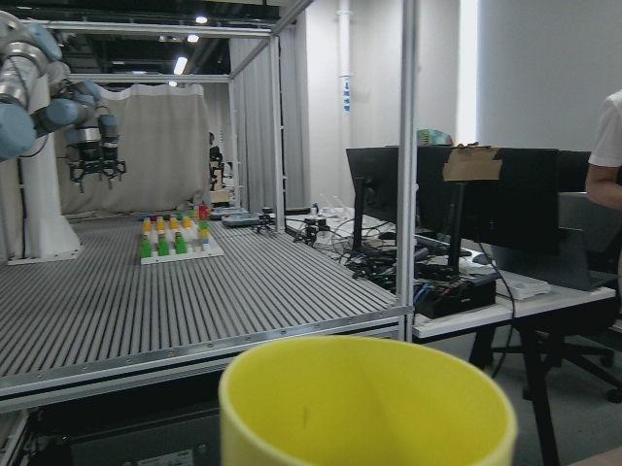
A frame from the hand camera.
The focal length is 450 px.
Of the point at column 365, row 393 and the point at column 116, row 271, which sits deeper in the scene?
point at column 116, row 271

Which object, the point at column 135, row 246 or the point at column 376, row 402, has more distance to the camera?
point at column 135, row 246

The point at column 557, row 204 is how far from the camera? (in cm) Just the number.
125

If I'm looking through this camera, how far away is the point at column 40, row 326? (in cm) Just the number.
107

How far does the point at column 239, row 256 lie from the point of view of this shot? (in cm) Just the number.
169

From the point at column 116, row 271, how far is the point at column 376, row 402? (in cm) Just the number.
154

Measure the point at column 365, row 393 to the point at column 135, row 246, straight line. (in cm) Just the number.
196

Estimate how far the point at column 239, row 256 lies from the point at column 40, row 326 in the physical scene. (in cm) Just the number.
74

